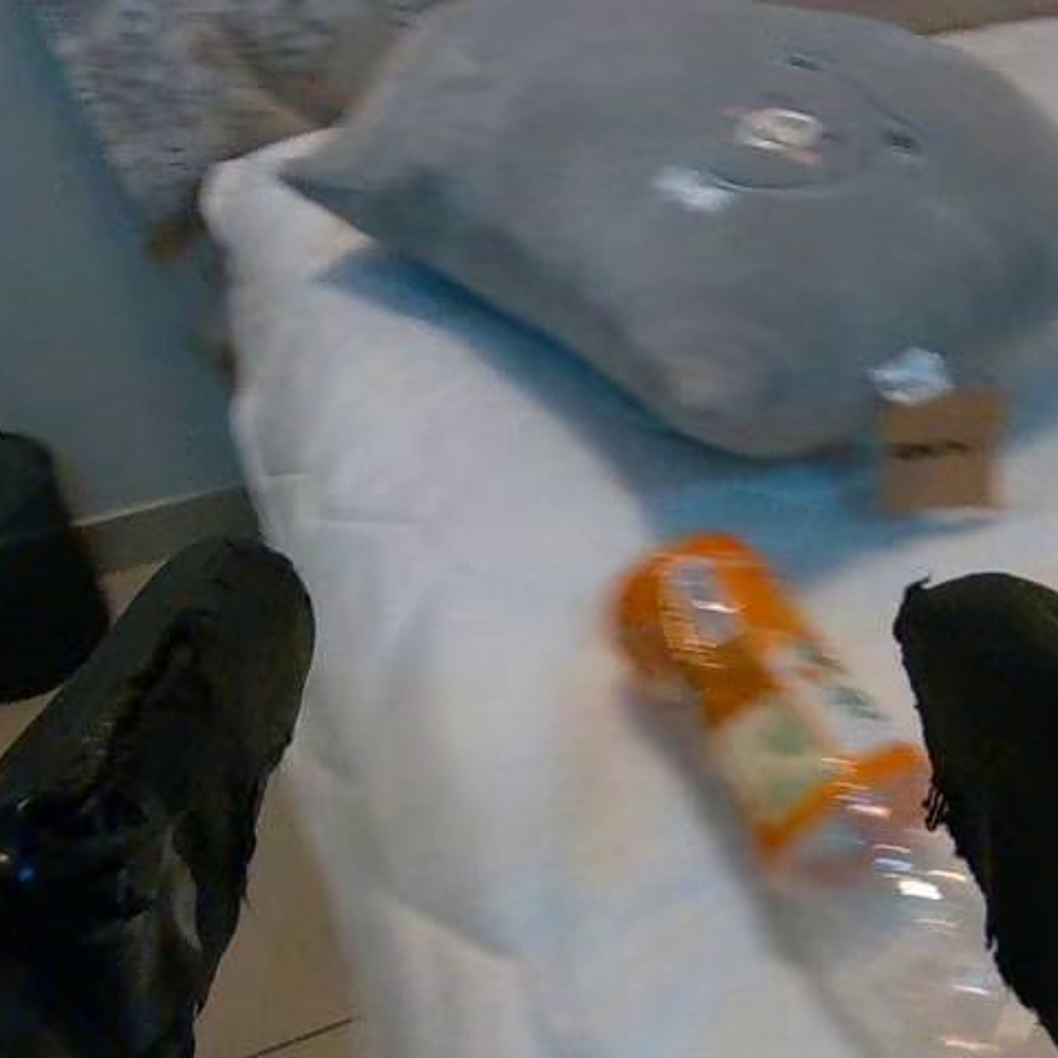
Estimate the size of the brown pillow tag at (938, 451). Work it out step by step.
Physical size: about 4.4 cm
Edge pixels: (882, 451), (997, 451)
Size in pixels = 997 - 882 = 115 px
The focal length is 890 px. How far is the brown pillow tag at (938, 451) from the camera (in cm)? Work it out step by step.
Distance = focal length * physical size / size in pixels = 890 * 4.4 / 115 = 34.1 cm
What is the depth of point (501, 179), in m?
0.410
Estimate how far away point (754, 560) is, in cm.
27.7
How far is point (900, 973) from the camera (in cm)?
23.0
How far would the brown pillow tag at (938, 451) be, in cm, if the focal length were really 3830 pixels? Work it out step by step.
Distance = focal length * physical size / size in pixels = 3830 * 4.4 / 115 = 146.5 cm
